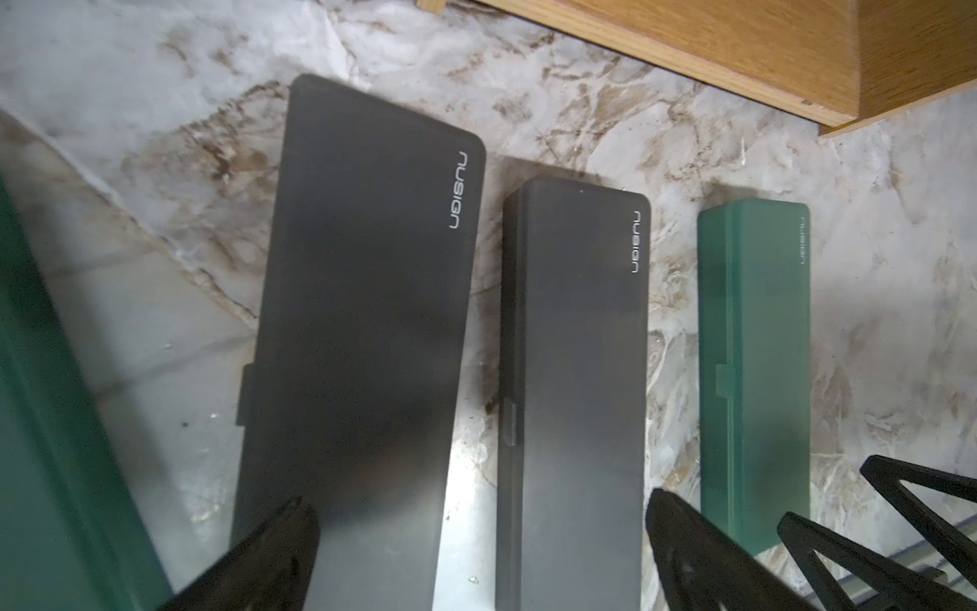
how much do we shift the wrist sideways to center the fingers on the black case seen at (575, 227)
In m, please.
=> Looks like 0.040 m to the right.
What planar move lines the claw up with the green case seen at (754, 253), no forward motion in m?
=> 0.155 m to the right and 0.031 m up in the tool frame.
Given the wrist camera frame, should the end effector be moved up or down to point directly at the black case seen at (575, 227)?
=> Up, in its own frame.
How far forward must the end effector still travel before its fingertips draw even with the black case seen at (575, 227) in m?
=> 0.086 m along the approach axis.
